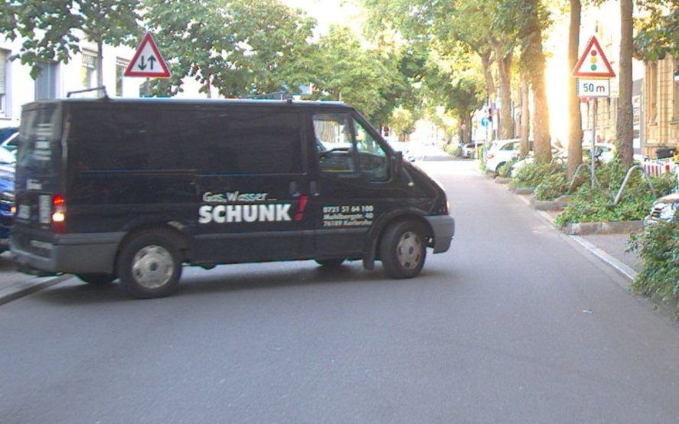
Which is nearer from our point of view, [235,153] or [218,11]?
[235,153]

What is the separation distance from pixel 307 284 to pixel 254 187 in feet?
4.23

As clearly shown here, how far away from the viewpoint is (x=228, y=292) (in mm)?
13489

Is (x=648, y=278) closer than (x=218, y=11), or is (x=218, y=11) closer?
(x=648, y=278)

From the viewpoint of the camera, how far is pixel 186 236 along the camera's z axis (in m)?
13.2

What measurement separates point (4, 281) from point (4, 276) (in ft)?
1.37

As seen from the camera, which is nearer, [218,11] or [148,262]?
[148,262]

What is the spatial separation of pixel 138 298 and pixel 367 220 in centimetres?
261

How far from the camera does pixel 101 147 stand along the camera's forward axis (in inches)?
495

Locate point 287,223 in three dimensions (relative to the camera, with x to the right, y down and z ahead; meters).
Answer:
(-0.55, 0.12, 13.41)

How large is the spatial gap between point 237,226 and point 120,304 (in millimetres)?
1378

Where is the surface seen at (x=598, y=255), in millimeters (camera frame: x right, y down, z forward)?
(3654, 596, 17289)

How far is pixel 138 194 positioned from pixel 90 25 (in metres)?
7.98

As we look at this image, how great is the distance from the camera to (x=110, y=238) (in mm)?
12629

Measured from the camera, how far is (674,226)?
12690mm

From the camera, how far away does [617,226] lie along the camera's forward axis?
66.8 ft

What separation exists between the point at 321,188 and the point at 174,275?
1820 mm

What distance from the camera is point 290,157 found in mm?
13405

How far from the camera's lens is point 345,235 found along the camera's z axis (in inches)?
542

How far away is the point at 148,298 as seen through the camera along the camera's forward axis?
42.5 feet

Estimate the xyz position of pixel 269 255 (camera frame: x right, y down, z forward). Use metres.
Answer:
(-0.73, 0.43, 13.44)
